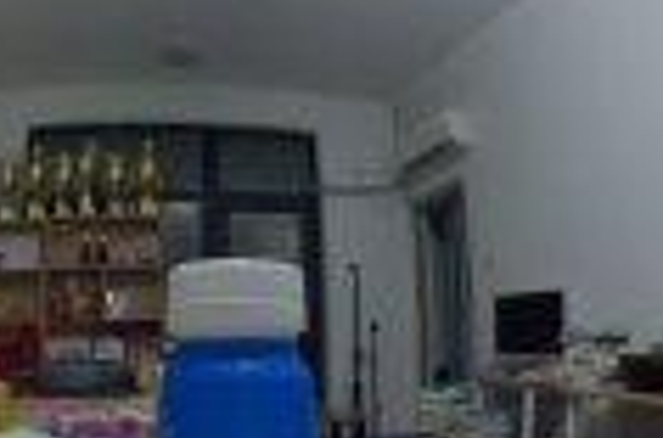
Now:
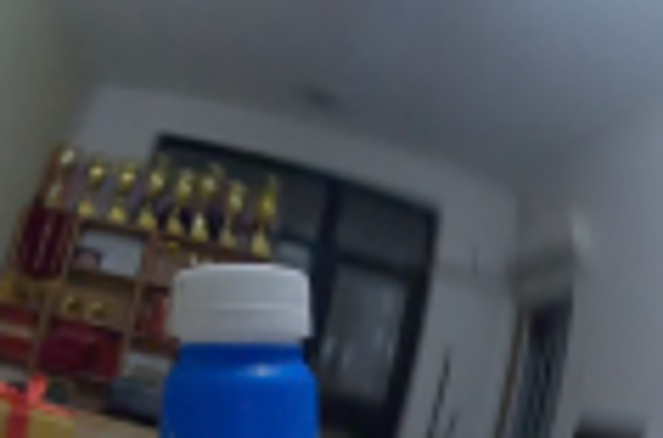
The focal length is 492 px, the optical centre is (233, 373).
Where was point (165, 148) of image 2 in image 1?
[37, 139]
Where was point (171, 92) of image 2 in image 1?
[33, 84]
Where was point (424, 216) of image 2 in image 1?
[302, 142]
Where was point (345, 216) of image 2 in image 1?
[224, 161]
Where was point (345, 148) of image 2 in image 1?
[211, 97]
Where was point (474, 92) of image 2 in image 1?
[326, 15]
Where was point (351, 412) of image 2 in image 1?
hidden
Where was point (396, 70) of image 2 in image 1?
[245, 11]
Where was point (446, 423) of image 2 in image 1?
[369, 332]
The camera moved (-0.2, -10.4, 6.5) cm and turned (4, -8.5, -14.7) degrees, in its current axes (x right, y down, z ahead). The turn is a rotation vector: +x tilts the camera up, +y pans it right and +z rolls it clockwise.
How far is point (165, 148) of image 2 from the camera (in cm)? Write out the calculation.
In image 1: (37, 139)
Lens distortion: too large to triangulate
Depth ≈ 353.4 cm
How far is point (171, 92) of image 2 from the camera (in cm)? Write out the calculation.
In image 1: (33, 84)
Lens distortion: too large to triangulate
Depth ≈ 338.0 cm
